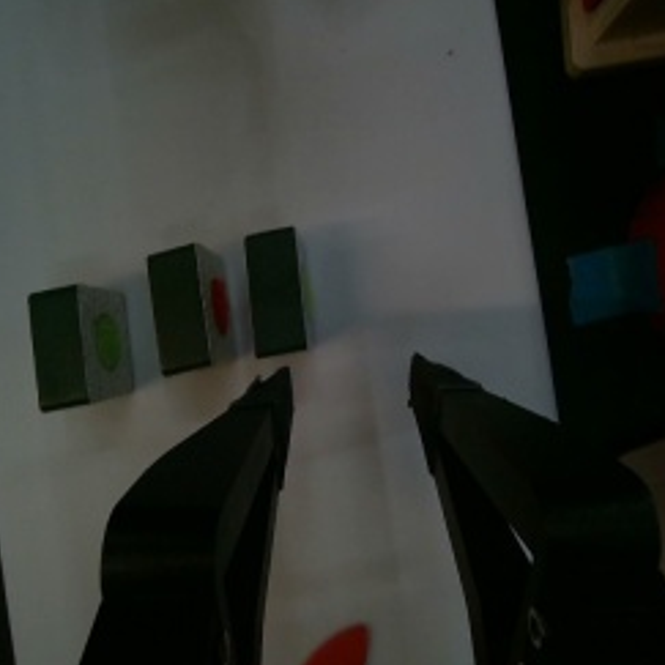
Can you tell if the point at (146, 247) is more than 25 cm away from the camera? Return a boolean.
False

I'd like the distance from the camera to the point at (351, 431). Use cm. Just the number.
19.8

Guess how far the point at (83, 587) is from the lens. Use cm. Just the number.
20.6

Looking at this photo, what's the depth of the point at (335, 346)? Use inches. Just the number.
7.8

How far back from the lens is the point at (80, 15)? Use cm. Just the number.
19.9

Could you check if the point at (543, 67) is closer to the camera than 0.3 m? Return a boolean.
True

